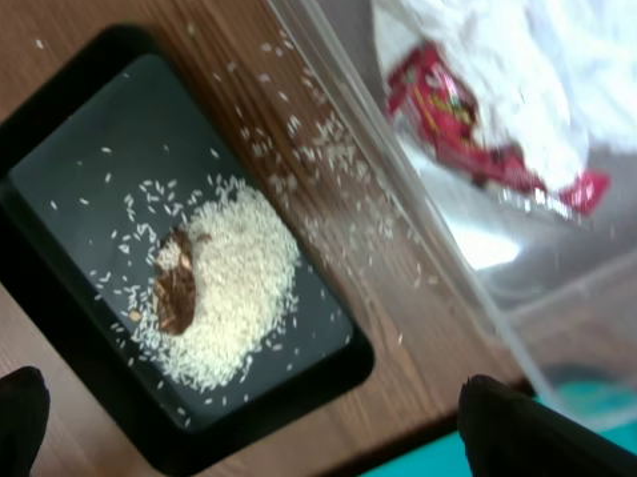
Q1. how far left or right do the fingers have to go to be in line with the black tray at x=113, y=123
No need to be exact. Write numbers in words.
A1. Left: ten centimetres

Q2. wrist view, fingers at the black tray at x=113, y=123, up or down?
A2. Up

